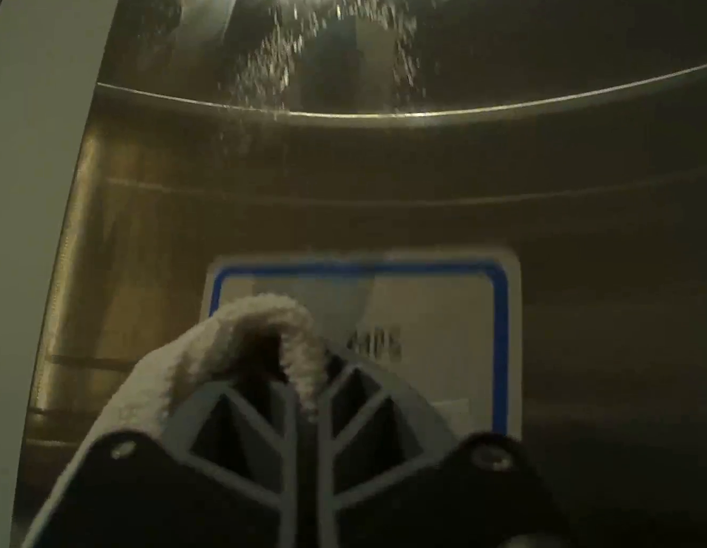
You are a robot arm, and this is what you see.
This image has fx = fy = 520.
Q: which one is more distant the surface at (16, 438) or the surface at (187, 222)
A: The surface at (16, 438)
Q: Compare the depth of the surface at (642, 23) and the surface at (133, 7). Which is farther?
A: The surface at (133, 7)
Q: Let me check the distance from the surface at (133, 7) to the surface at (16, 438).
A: About 22.3 centimeters
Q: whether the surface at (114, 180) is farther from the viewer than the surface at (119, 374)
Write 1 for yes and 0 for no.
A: 1
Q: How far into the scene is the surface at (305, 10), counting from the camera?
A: About 15.4 centimeters
